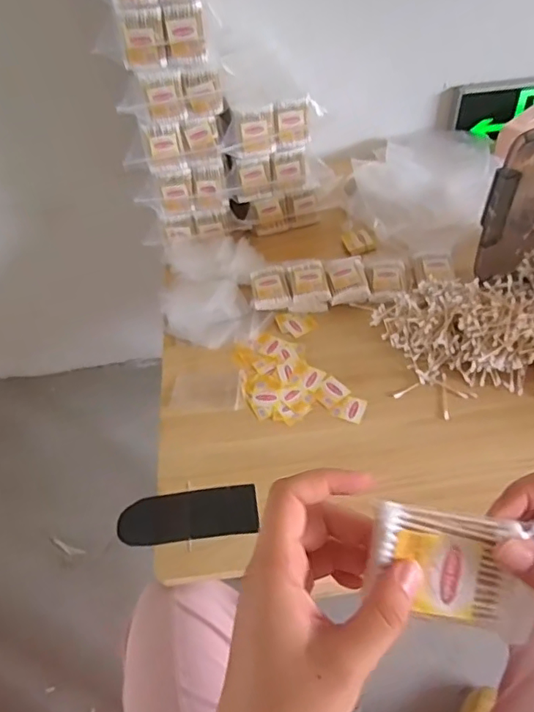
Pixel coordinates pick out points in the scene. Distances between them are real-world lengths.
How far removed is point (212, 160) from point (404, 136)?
0.444 meters

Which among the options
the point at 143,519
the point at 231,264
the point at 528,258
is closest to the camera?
the point at 143,519

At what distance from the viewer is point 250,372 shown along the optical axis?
2.591 feet

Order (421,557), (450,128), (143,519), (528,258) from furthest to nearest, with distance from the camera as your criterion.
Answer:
1. (450,128)
2. (528,258)
3. (143,519)
4. (421,557)

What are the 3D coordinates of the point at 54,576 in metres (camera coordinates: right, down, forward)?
(-0.429, 0.447, 1.122)

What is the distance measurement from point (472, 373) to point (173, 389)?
1.317 ft

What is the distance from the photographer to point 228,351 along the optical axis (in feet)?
2.676

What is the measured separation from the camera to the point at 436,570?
0.276m

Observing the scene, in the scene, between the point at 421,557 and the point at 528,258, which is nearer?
the point at 421,557

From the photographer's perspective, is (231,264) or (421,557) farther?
(231,264)

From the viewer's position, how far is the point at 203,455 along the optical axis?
71.0 centimetres

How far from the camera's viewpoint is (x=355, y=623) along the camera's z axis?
0.251 meters

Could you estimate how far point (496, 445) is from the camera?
0.677 metres

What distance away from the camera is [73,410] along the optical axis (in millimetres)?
1379

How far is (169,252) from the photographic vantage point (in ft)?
3.094

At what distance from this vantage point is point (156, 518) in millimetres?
654

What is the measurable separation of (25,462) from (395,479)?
38.60 inches

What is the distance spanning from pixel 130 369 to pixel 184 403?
71.2 centimetres

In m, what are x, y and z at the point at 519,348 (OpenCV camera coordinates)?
(0.329, -0.009, 0.735)

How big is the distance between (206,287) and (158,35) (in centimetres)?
33.9

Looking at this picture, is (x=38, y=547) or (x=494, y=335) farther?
(x=38, y=547)

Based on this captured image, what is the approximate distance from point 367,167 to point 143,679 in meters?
0.816

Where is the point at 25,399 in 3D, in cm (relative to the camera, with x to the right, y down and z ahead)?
(-60.8, 11.1, 141.1)
